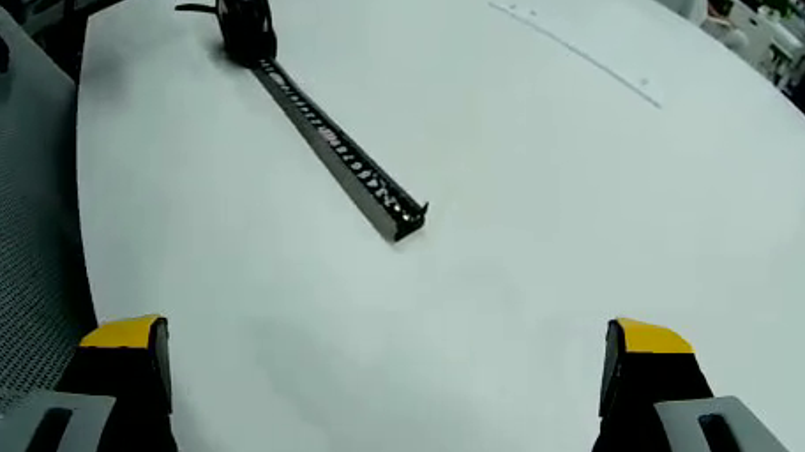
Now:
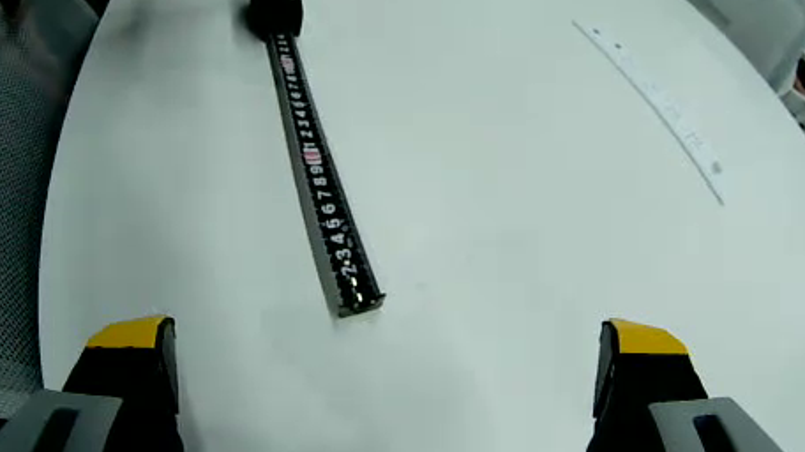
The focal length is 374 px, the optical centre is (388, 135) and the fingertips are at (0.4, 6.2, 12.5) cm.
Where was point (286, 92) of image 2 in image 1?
[284, 98]
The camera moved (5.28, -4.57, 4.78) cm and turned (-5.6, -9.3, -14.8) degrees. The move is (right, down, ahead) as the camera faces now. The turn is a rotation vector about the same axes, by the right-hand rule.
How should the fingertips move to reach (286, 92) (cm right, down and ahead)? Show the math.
In image 1: (284, 98)
Lens distortion: small
Without the rotation = (284, 98) rotated by (5.6, 9.3, 14.8) degrees = (363, 45)
Shift in x = 363 - 286 = 77 px
Pixels from centre = 363 - 388 = -25 px
Depth = (focal length * move right - pixels from centre * move ahead) / shift = (374 * 5.28 - (-25) * 4.78) / 77 = (1974.72 - (-119.5)) / 77 = 2094.22 / 77 = 27.2 cm
Right of the camera ~ -7.6 cm
Down from the camera ~ -3.2 cm
From the fingertips = (right, down, depth) - fingertips = (-7.6, -3.2, 27.2) - (0.4, 6.2, 12.5) = (-8.0, -9.4, 14.7) cm
Between the fingers? no
